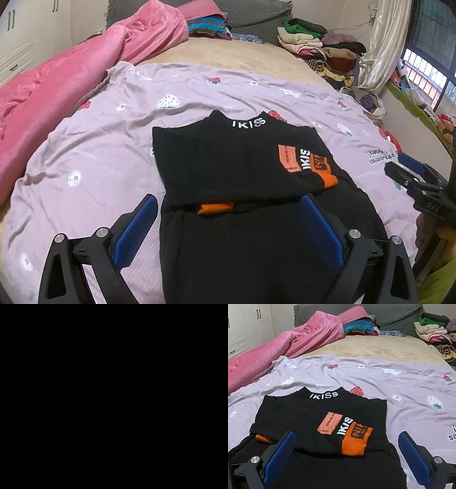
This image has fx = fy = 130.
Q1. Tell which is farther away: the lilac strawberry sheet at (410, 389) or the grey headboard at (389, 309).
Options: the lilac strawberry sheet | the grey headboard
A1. the grey headboard

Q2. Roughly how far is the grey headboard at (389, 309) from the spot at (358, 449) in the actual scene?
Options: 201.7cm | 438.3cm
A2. 201.7cm

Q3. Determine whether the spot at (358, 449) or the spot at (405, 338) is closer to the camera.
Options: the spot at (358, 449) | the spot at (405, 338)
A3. the spot at (358, 449)

